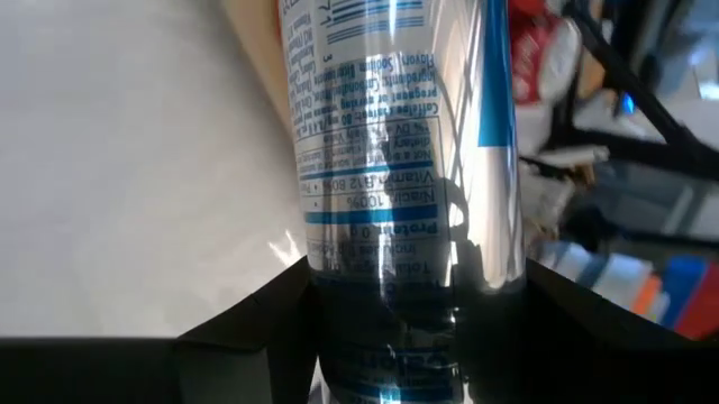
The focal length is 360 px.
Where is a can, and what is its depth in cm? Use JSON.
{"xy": [398, 66], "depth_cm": 7.3}
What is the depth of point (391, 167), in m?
0.07
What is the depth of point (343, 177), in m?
0.08
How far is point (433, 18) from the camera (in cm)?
7.2
